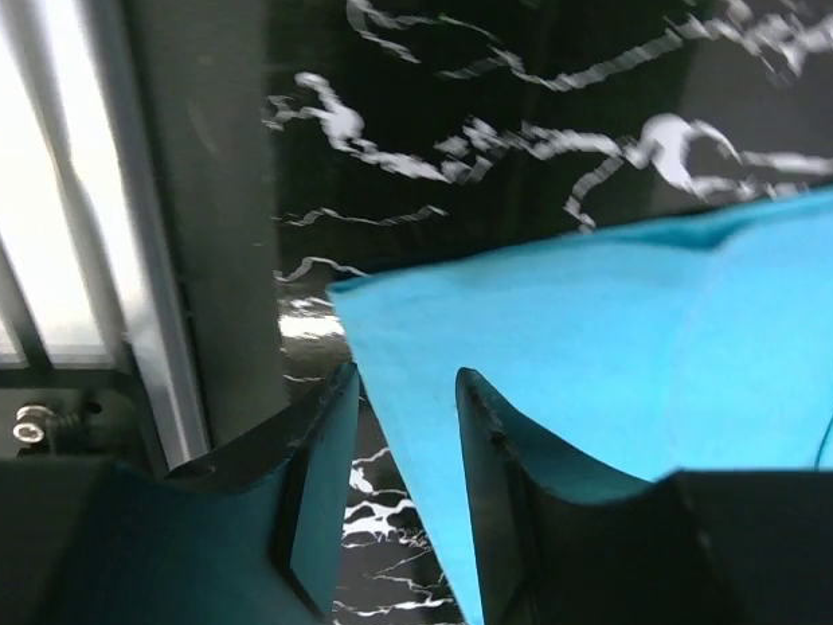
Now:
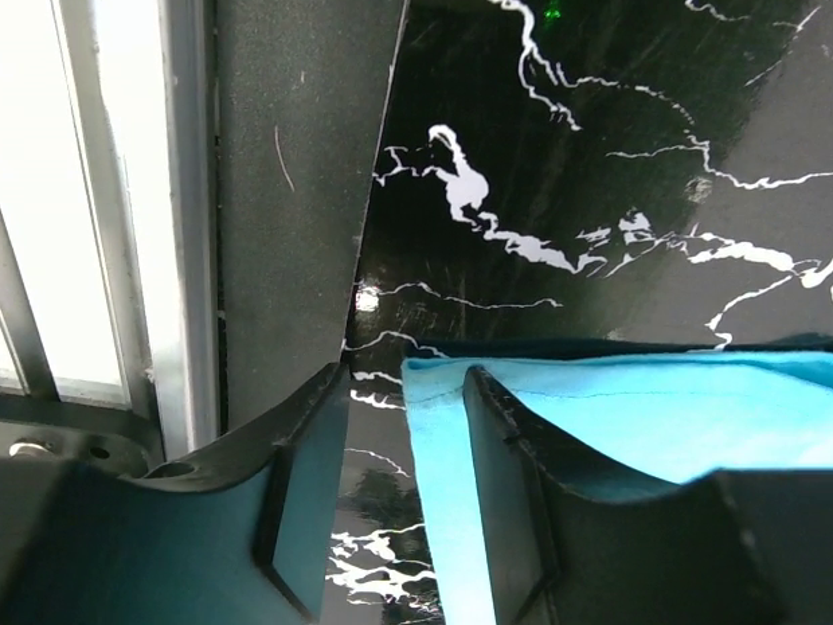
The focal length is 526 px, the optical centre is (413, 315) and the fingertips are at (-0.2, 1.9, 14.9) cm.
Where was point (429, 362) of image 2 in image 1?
[351, 283]
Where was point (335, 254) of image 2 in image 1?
[255, 198]
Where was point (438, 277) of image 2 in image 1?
[340, 202]
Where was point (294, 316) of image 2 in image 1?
[239, 267]
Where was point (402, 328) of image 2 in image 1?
[321, 253]
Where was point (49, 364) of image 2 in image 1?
[41, 339]
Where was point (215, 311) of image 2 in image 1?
[175, 276]
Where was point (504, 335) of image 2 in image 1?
[406, 246]
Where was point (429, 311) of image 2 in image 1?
[340, 234]
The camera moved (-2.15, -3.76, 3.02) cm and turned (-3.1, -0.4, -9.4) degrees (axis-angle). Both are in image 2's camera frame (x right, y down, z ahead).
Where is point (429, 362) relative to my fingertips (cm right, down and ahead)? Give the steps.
In image 1: (351, 283)
Lens distortion: small
Corrected for the turn = (351, 283) rotated by (3.1, 0.4, 9.4) degrees = (363, 245)
Shift in y = 245 - 362 = -117 px
Pixels from centre = 245 - 315 = -70 px
Depth = (focal length × move down - pixels from centre × move ahead) / shift = (526 × (-3.76) - (-70) × 3.02) / (-117) = (-1977.76 - (-211.4)) / (-117) = -1766.36 / (-117) = 15.1 cm
Right of the camera = (x - centre x) × depth / focal length = (429 - 413) × 15.1 / 526 = 0.5 cm
Down from the camera = (y - centre y) × depth / focal length = (362 - 315) × 15.1 / 526 = 1.3 cm
Offset = (right, down, depth) - fingertips = (0.5, 1.3, 15.1) - (-0.2, 1.9, 14.9) = (0.7, -0.6, 0.2) cm
Between the fingers? maybe
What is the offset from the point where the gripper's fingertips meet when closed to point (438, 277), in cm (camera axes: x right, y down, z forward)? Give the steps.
In image 1: (340, 202)
Lens distortion: small
Corrected for the turn = (340, 202) rotated by (3.1, 0.4, 9.4) degrees = (365, 162)
Shift in y = 162 - 277 = -115 px
Pixels from centre = 162 - 315 = -153 px
Depth = (focal length × move down - pixels from centre × move ahead) / shift = (526 × (-3.76) - (-153) × 3.02) / (-115) = (-1977.76 - (-462.06)) / (-115) = -1515.7 / (-115) = 13.2 cm
Right of the camera = (x - centre x) × depth / focal length = (438 - 413) × 13.2 / 526 = 0.6 cm
Down from the camera = (y - centre y) × depth / focal length = (277 - 315) × 13.2 / 526 = -1.0 cm
Offset = (right, down, depth) - fingertips = (0.6, -1.0, 13.2) - (-0.2, 1.9, 14.9) = (0.8, -2.9, -1.7) cm
Between the fingers? no
